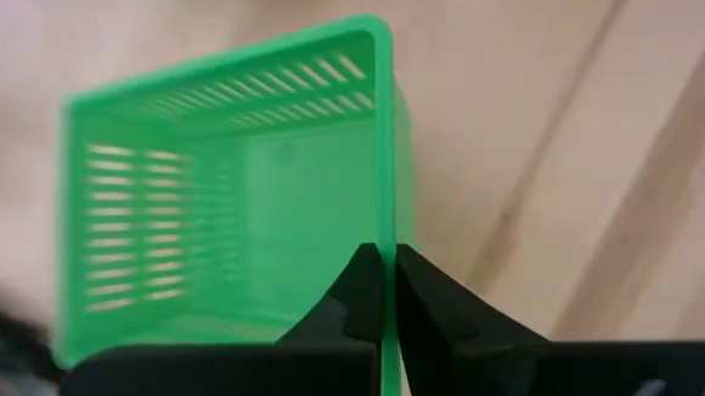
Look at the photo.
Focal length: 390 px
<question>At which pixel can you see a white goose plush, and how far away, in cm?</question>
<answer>The camera can't see the white goose plush from here.</answer>
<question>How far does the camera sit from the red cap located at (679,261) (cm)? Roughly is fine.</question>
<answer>I don't see the red cap anywhere in the frame.</answer>
<question>Find a green basket. Give the pixel, then the depth in cm.</question>
<answer>(230,191), 20 centimetres</answer>
